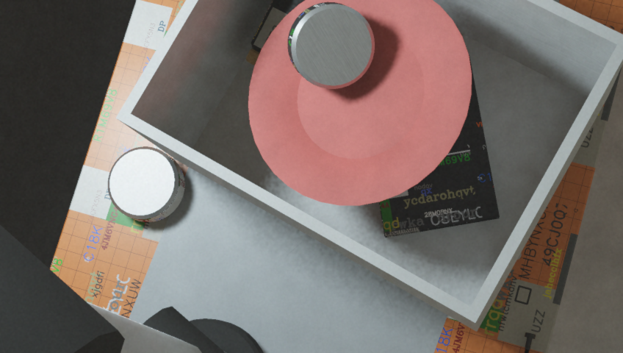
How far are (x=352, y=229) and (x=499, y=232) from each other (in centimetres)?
16.4

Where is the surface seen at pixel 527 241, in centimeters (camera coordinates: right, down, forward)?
(24.0, 7.2, 121.5)

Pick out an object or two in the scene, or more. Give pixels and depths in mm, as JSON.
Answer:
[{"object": "can", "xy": [330, 45], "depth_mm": 1092}]

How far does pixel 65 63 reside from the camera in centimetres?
170.6

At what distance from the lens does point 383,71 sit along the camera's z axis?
3.689 feet

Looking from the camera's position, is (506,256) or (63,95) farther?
(63,95)

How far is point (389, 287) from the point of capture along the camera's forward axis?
1.229 meters

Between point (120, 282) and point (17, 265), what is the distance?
26.65 inches

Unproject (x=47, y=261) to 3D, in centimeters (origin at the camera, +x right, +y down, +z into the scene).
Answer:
(-44.2, 14.2, 183.5)

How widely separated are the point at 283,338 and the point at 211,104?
11.08 inches

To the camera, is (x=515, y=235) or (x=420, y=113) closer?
(x=515, y=235)

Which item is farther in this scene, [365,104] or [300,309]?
[300,309]

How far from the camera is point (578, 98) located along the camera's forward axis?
4.037 feet

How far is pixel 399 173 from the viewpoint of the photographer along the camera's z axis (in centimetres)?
108.5

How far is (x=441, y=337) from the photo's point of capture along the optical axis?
1.211m

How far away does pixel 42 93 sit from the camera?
165.7 cm

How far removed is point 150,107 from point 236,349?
0.944 ft

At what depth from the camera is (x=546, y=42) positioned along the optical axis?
1.123m
